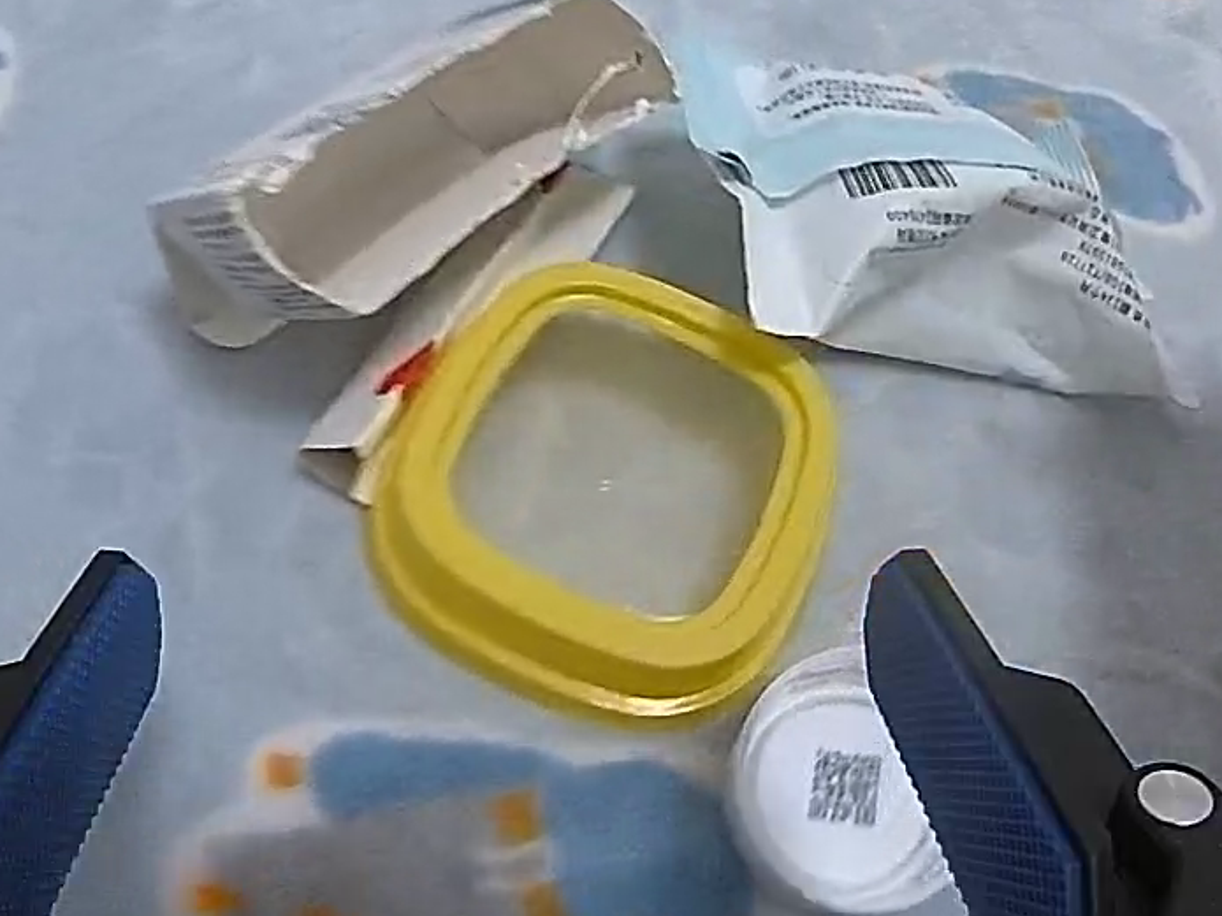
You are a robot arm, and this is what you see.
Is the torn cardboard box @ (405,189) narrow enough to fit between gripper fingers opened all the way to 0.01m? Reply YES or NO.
NO
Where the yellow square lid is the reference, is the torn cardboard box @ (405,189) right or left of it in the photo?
left
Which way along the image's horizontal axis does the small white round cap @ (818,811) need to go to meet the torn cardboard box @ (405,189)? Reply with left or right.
left
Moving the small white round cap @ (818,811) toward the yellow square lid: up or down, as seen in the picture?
up
